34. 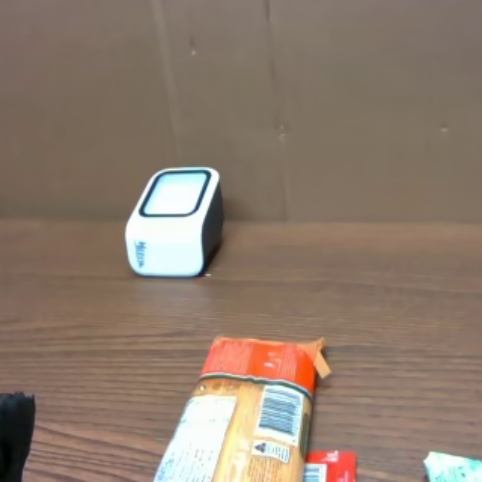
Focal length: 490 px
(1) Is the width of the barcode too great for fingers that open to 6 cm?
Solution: no
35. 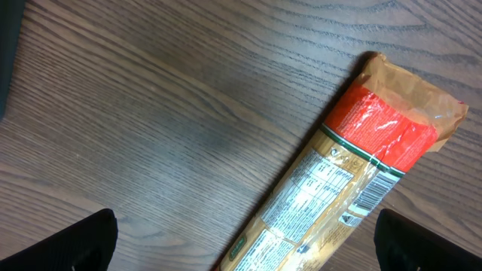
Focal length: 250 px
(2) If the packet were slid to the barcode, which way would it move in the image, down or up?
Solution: down
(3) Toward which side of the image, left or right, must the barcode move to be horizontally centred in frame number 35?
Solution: left
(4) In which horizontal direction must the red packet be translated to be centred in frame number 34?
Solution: left
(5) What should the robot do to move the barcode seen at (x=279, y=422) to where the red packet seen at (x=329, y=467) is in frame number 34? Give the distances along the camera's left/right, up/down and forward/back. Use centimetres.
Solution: 3 cm to the right / 2 cm down / 1 cm back
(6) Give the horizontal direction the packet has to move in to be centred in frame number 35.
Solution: left
